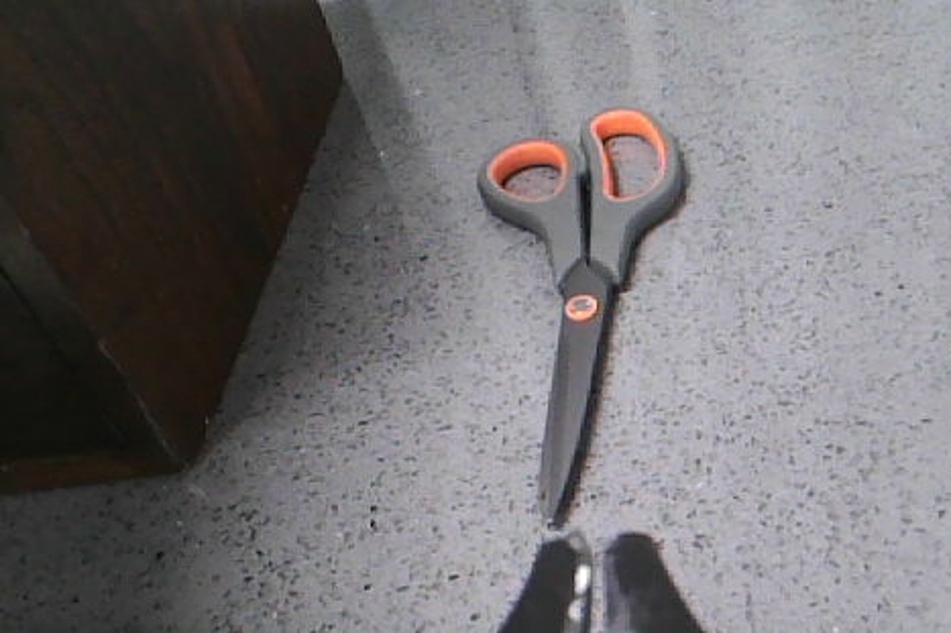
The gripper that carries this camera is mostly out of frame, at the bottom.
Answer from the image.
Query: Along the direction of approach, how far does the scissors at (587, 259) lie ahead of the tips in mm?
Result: about 234 millimeters
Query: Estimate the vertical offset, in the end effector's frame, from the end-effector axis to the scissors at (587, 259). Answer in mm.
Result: down: 25 millimeters
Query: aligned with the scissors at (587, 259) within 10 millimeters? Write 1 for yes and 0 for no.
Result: 0
